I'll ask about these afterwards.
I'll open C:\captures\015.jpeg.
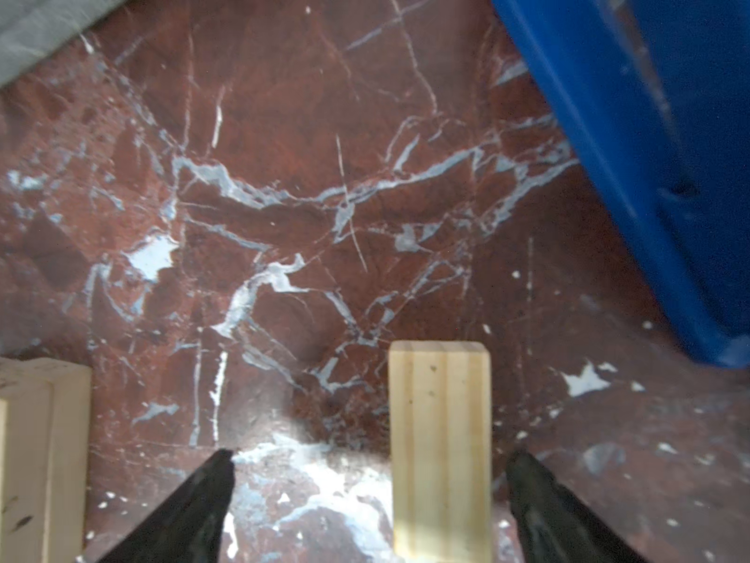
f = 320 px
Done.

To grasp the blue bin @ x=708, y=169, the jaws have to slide right.
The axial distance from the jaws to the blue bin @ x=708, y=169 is 0.8 centimetres.
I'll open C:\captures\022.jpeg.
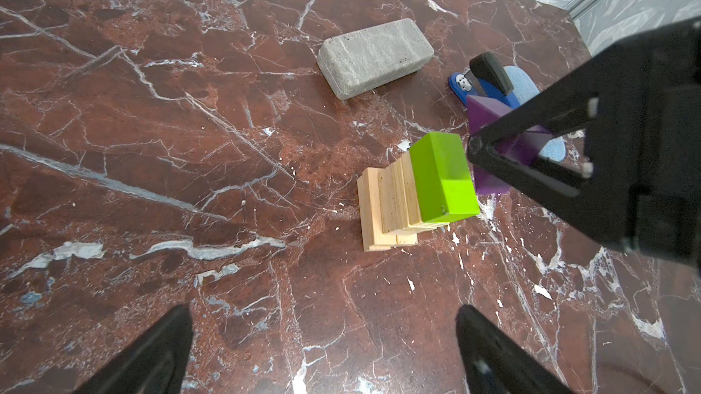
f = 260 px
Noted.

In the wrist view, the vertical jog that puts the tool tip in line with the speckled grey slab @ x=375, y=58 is 6.1 centimetres up.
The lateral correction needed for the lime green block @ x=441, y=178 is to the right.
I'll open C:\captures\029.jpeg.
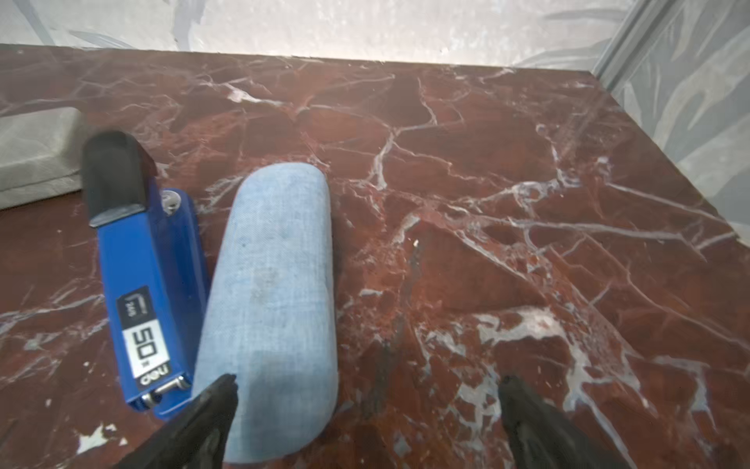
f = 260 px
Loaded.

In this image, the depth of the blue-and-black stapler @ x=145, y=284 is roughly 12.2 centimetres.
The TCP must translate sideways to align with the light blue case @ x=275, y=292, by 4.1 centimetres to the left.
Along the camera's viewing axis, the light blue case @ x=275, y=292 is 12.7 centimetres out.
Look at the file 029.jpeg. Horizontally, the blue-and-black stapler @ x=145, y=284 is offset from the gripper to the left.
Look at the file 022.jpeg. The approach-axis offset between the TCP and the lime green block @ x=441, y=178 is 10.5 centimetres.
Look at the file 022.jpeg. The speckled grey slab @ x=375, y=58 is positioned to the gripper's right.
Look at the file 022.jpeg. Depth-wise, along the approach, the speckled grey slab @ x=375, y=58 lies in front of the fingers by 29.3 centimetres.
